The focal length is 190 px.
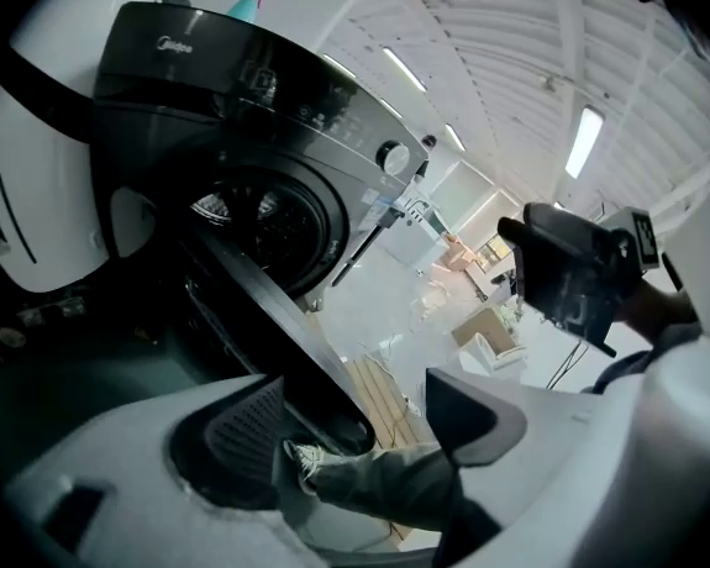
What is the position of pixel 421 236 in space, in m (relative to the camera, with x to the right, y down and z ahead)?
(1.034, -0.739, 2.754)

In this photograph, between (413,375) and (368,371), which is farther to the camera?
(413,375)

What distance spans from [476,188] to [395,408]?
241.38 inches

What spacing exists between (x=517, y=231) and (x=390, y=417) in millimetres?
1248

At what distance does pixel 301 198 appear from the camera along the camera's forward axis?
32.3 cm

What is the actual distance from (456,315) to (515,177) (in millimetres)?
3961

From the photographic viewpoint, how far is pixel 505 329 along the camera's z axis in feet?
6.073

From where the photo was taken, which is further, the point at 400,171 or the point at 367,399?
the point at 367,399

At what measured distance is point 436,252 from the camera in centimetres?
292.7

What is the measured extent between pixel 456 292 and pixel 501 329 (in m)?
1.865

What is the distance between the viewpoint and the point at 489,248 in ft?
15.645

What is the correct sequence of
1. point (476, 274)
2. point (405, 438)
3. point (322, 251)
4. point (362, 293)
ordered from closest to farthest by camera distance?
point (322, 251)
point (405, 438)
point (362, 293)
point (476, 274)

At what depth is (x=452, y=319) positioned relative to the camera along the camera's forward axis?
2.642 metres

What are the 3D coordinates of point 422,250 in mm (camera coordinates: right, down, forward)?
(1055, -529, 2777)

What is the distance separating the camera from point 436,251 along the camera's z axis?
2.878 metres

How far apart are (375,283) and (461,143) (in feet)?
16.617

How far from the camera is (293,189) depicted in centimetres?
29.8

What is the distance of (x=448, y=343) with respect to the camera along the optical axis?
2.101 meters

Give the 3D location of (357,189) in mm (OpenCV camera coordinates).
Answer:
(5, -192, 354)

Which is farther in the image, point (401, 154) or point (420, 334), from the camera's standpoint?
point (420, 334)

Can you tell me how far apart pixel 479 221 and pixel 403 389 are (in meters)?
5.577

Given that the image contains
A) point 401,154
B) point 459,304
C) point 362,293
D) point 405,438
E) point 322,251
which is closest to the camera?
point 401,154

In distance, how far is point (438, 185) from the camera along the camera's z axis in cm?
513.9
